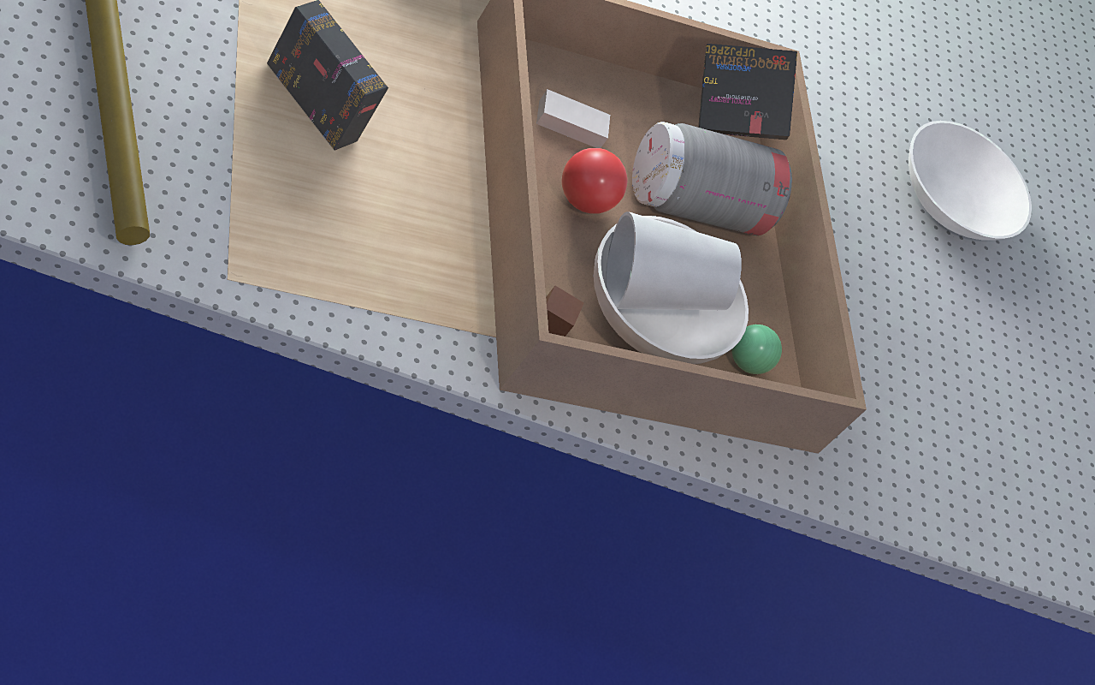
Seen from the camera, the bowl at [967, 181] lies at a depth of 1.92 m.
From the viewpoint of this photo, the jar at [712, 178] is 1.65 m away.
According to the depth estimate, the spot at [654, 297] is 1.54 m from the camera.
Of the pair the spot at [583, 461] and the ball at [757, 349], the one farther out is the spot at [583, 461].
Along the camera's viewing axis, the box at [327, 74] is 1.54 m out.
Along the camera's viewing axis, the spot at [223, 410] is 2.12 m out.
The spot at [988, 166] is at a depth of 1.92 m.
